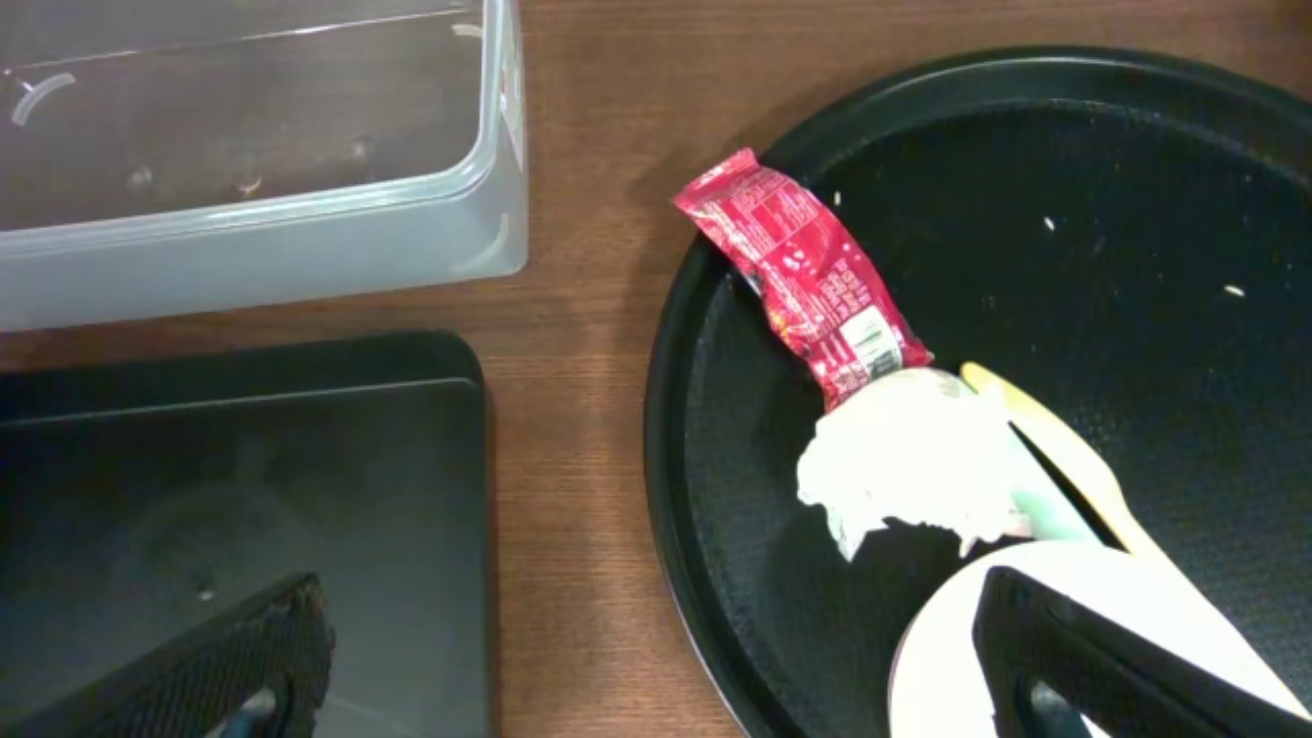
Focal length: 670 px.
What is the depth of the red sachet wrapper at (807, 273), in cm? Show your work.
Physical size ≈ 4.4 cm
Endpoints: (765, 305), (853, 241)
Size in the image = √((853 − 765)² + (305 − 241)²) = 109 px
Depth = focal length × physical size ÷ size in the image = 670 × 4.4 ÷ 109 = 27.0 cm
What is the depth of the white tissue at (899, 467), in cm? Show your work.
Physical size ≈ 7.8 cm
Endpoints: (800, 484), (1008, 449)
Size in the image = √((1008 − 800)² + (484 − 449)²) = 211 px
Depth = focal length × physical size ÷ size in the image = 670 × 7.8 ÷ 211 = 24.8 cm
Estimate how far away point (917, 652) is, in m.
0.210
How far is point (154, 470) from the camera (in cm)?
29.5
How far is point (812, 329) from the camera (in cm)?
27.2
